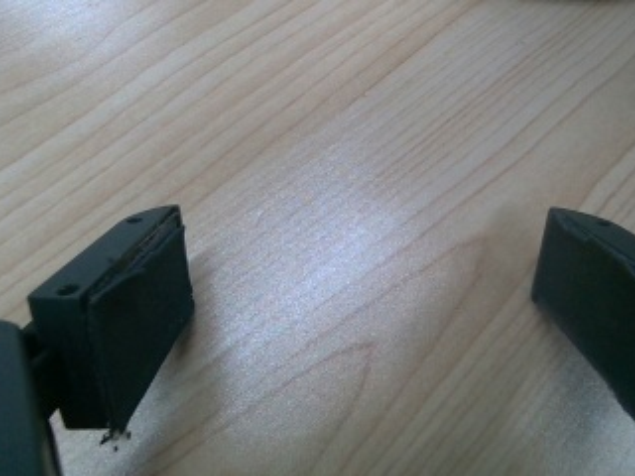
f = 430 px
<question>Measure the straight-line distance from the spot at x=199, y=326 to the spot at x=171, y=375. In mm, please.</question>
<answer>12</answer>
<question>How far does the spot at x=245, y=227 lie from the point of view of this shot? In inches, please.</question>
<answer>4.3</answer>
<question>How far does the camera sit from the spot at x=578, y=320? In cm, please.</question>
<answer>7.7</answer>
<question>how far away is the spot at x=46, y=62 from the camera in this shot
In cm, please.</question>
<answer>13.4</answer>
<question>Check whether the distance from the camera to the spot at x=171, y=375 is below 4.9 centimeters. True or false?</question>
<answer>false</answer>
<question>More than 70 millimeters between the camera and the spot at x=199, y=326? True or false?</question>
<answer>true</answer>
